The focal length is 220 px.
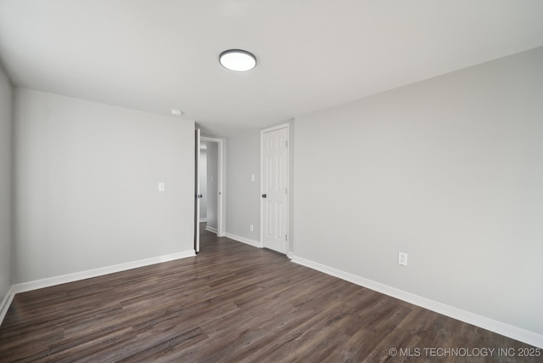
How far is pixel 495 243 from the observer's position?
1896 mm

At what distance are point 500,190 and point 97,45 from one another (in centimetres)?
346

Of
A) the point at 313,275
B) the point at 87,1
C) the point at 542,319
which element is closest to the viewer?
the point at 87,1

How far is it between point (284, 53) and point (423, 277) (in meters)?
2.52

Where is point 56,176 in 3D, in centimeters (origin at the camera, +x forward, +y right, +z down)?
(272, -262, -6)

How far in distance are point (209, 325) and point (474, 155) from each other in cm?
280

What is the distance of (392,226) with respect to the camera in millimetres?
2502

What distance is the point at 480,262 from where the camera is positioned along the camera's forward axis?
1965 mm

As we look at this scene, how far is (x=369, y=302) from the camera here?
2352 millimetres

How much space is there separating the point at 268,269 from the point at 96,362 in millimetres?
2065

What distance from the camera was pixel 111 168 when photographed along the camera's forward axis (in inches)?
121

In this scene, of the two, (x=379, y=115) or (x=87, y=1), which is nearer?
(x=87, y=1)

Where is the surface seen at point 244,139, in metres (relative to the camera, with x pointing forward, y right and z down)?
(4.67, -0.56, -0.87)

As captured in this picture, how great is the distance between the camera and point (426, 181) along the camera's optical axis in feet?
7.46

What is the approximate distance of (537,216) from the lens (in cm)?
173

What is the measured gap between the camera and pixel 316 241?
129 inches

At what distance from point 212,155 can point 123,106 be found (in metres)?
2.58

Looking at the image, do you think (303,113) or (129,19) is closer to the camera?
(129,19)

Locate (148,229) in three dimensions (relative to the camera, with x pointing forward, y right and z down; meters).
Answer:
(3.39, -1.87, 0.73)

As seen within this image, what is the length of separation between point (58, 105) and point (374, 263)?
4.26m

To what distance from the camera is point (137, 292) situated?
2.54 metres

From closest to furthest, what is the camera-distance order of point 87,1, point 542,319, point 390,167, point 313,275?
1. point 87,1
2. point 542,319
3. point 390,167
4. point 313,275

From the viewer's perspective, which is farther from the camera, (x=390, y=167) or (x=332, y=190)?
(x=332, y=190)
